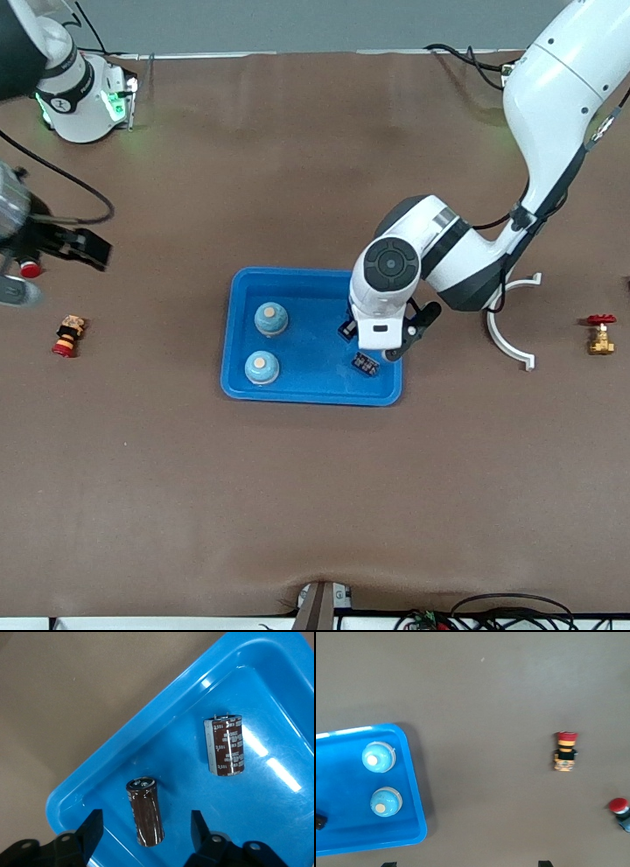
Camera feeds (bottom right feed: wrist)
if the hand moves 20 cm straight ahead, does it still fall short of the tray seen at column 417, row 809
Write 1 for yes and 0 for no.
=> 1
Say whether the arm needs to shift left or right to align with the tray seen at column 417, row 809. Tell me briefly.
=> The tray seen at column 417, row 809? left.
